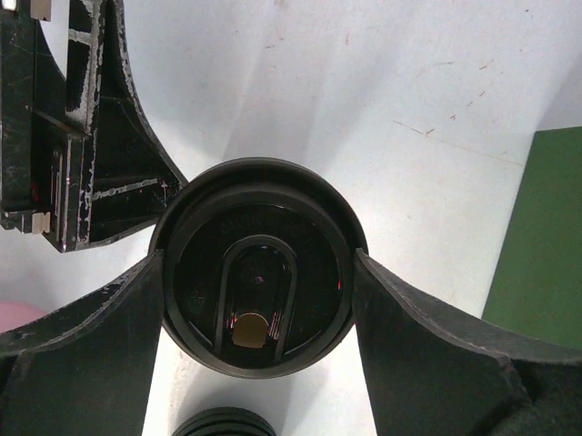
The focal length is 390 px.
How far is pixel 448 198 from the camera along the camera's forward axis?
30.1cm

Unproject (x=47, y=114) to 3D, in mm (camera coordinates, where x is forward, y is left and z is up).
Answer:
(148, 97, 41)

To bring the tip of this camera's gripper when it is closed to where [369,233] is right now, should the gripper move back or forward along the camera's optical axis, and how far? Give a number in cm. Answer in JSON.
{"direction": "forward", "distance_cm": 14.7}

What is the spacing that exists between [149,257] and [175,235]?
0.039ft

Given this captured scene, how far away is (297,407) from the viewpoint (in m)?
0.308

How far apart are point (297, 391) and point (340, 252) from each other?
0.205m

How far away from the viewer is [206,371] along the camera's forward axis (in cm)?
29.3

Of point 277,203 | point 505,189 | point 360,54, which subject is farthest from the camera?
point 505,189

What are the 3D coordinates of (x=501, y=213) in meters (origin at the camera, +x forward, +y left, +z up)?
(0.309, -0.160, 0.003)

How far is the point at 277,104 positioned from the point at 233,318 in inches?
6.72

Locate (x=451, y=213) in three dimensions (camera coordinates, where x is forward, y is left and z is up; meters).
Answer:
(0.303, -0.120, 0.003)

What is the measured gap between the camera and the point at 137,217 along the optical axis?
7.61 inches

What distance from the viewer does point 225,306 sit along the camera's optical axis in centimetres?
14.5

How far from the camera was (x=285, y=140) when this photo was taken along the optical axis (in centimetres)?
27.6

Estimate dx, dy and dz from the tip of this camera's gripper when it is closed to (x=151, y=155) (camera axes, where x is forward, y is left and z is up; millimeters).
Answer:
(37, 56, 47)

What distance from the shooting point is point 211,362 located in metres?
0.150

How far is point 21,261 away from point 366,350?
251 mm

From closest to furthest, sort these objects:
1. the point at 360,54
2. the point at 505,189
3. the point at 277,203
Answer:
the point at 277,203, the point at 360,54, the point at 505,189

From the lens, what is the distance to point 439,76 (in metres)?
0.286

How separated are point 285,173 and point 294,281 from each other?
39 mm

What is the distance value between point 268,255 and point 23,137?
0.101 meters

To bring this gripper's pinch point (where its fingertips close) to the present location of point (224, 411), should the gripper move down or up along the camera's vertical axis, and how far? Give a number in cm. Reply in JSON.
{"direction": "down", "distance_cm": 12.7}

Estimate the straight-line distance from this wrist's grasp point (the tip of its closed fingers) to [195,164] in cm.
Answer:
14.2

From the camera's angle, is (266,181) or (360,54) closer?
(266,181)

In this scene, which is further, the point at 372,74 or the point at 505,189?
the point at 505,189

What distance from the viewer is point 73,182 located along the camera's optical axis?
14.3 centimetres
